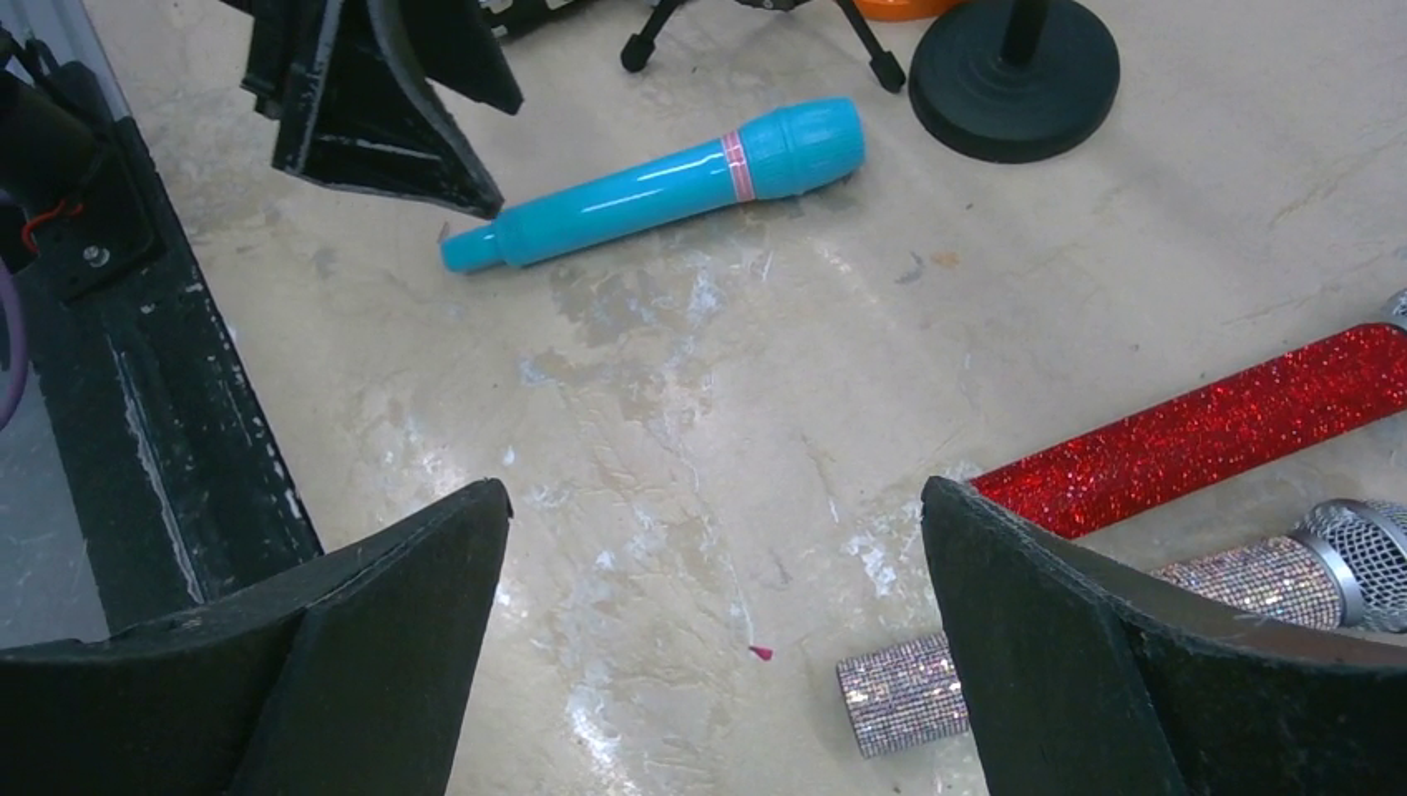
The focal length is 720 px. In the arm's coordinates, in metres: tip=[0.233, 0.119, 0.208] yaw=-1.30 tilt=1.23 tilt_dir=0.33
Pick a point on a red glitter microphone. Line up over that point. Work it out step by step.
Red glitter microphone: pixel (1326, 388)
Where the gripper would land: (776, 637)
Error right in the picture ≈ 0.229 m
Error up in the picture ≈ 0.088 m
Picture right, in the arm's axes = (cos(yaw), sin(yaw)) = (cos(-1.30), sin(-1.30)) = (0.267, -0.964)
Picture up, in the arm's axes = (-sin(yaw), cos(yaw)) = (0.964, 0.267)
Move = error right * picture right + error up * picture up = 0.229 * (0.267, -0.964) + 0.088 * (0.964, 0.267) = (0.146, -0.197) m
Goal = tip + move = (0.233, 0.119) + (0.146, -0.197) = (0.379, -0.078) m
Length of the move = sqrt(0.146^2 + (-0.197)^2) = 0.245 m
Lined up to begin with (within 0.02 m)? 0.245 >= 0.02, so no
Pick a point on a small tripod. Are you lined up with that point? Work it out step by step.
Small tripod: pixel (637, 50)
Where the gripper would land: (776, 637)
Error right in the picture ≈ -0.069 m
Error up in the picture ≈ 0.334 m
Picture right, in the arm's axes = (cos(yaw), sin(yaw)) = (cos(-1.30), sin(-1.30)) = (0.267, -0.964)
Picture up, in the arm's axes = (-sin(yaw), cos(yaw)) = (0.964, 0.267)
Move = error right * picture right + error up * picture up = -0.069 * (0.267, -0.964) + 0.334 * (0.964, 0.267) = (0.304, 0.156) m
Goal = tip + move = (0.233, 0.119) + (0.304, 0.156) = (0.537, 0.275) m
Length of the move = sqrt(0.304^2 + 0.156^2) = 0.342 m
Lined up (within 0.02 m)? 0.342 >= 0.02, so no
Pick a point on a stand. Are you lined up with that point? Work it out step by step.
Stand: pixel (1012, 73)
Where the gripper would land: (776, 637)
Error right in the picture ≈ 0.139 m
Error up in the picture ≈ 0.283 m
Picture right, in the arm's axes = (cos(yaw), sin(yaw)) = (cos(-1.30), sin(-1.30)) = (0.267, -0.964)
Picture up, in the arm's axes = (-sin(yaw), cos(yaw)) = (0.964, 0.267)
Move = error right * picture right + error up * picture up = 0.139 * (0.267, -0.964) + 0.283 * (0.964, 0.267) = (0.310, -0.058) m
Goal = tip + move = (0.233, 0.119) + (0.310, -0.058) = (0.543, 0.061) m
Length of the move = sqrt(0.310^2 + (-0.058)^2) = 0.315 m
Lined up (within 0.02 m)? 0.315 >= 0.02, so no
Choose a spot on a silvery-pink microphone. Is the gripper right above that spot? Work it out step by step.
Silvery-pink microphone: pixel (1321, 576)
Where the gripper would land: (776, 637)
Error right in the picture ≈ 0.205 m
Error up in the picture ≈ 0.014 m
Picture right, in the arm's axes = (cos(yaw), sin(yaw)) = (cos(-1.30), sin(-1.30)) = (0.267, -0.964)
Picture up, in the arm's axes = (-sin(yaw), cos(yaw)) = (0.964, 0.267)
Move = error right * picture right + error up * picture up = 0.205 * (0.267, -0.964) + 0.014 * (0.964, 0.267) = (0.068, -0.194) m
Goal = tip + move = (0.233, 0.119) + (0.068, -0.194) = (0.301, -0.075) m
Length of the move = sqrt(0.068^2 + (-0.194)^2) = 0.206 m
Lined up (within 0.02 m)? 0.206 >= 0.02, so no
